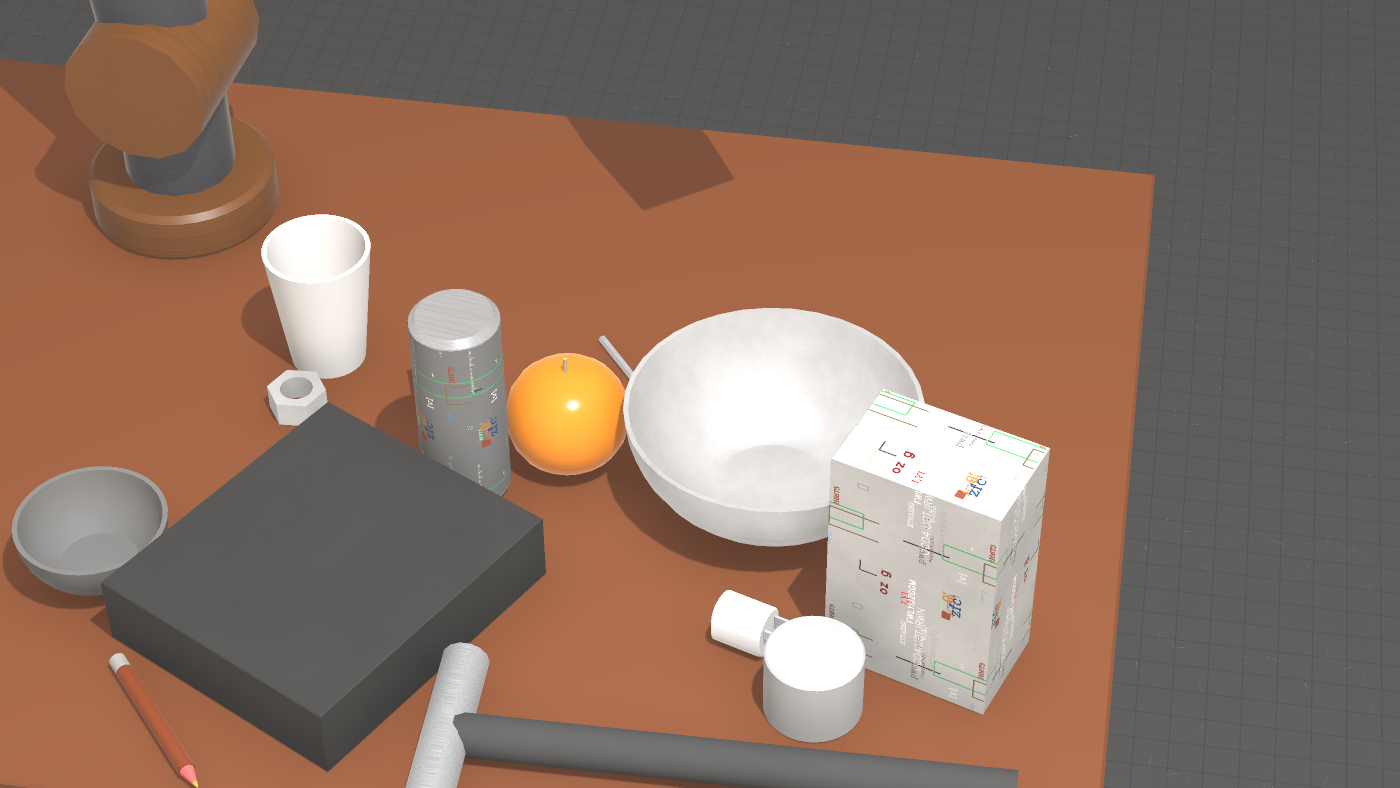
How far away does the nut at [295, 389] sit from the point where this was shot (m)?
1.75

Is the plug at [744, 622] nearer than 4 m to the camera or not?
Yes.

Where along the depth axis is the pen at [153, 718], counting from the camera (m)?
1.54

